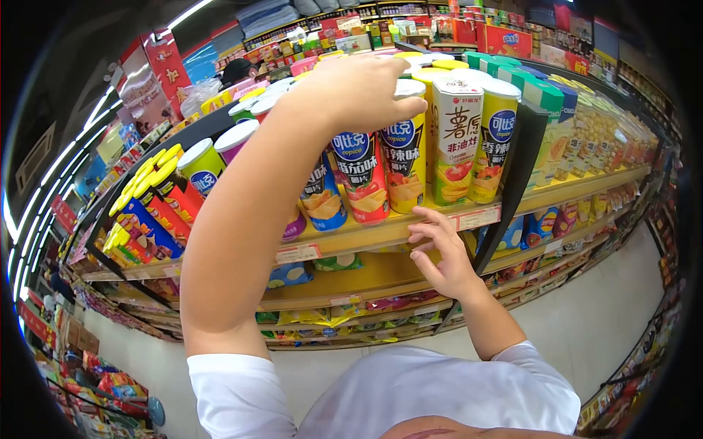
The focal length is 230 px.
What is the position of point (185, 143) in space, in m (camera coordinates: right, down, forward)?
(-0.452, -0.214, 0.469)

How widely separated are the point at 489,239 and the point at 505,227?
5.5cm

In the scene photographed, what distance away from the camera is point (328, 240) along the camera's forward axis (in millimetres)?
397

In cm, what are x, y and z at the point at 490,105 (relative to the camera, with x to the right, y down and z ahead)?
(18.9, -15.6, 22.9)

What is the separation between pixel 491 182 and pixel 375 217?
8.24 inches

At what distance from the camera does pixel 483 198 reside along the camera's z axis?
35.1 centimetres

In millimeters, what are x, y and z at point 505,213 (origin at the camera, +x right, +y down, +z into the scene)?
(297, -14, 357)

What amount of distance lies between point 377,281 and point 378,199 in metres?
0.350

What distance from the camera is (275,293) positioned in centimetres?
63.9

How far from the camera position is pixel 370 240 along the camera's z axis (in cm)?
40.0

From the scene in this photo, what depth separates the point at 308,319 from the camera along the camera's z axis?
0.783 m

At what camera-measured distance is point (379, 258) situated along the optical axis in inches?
25.37

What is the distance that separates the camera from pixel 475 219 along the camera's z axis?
1.215 feet

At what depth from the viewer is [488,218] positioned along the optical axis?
0.367 m

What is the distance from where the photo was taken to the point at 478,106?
0.213 m

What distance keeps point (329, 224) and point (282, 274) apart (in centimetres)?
31.3
